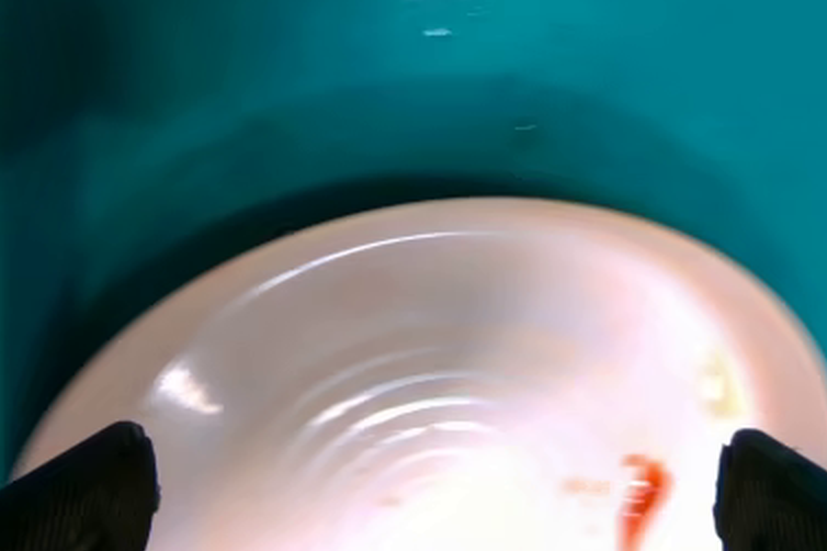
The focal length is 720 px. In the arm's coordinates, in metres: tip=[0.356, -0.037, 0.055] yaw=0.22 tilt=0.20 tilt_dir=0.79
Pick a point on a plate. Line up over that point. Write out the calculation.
Plate: pixel (402, 385)
Where the gripper would land: (387, 287)
Gap right in the picture ≈ 0.003 m
Gap up in the picture ≈ -0.025 m
Picture right, in the arm's axes = (cos(yaw), sin(yaw)) = (cos(0.22), sin(0.22)) = (0.976, 0.218)
Picture up, in the arm's axes = (-sin(yaw), cos(yaw)) = (-0.218, 0.976)
Move = gap right * picture right + gap up * picture up = 0.003 * (0.976, 0.218) + (-0.025) * (-0.218, 0.976) = (0.008, -0.024) m
Target = tip + move = (0.356, -0.037) + (0.008, -0.024) = (0.364, -0.061) m
Length of the move = sqrt(0.008^2 + (-0.024)^2) = 0.025 m
Lined up before moving (within 0.02 m)? 0.025 >= 0.02, so no
